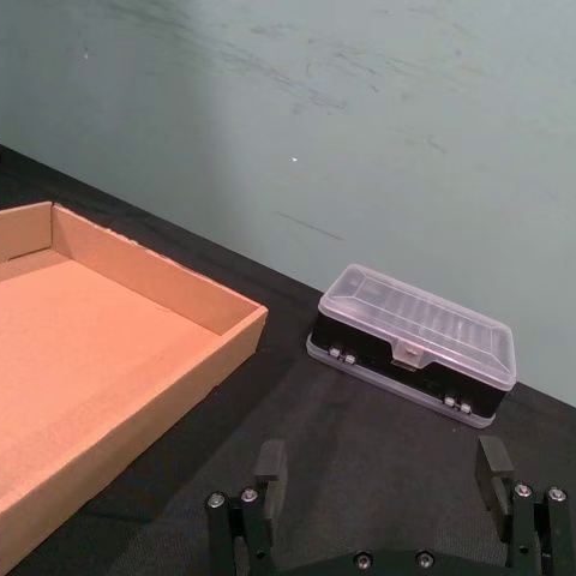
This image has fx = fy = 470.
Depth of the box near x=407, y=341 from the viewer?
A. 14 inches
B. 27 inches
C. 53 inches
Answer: A. 14 inches
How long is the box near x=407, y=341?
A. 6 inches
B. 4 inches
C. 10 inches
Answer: A. 6 inches
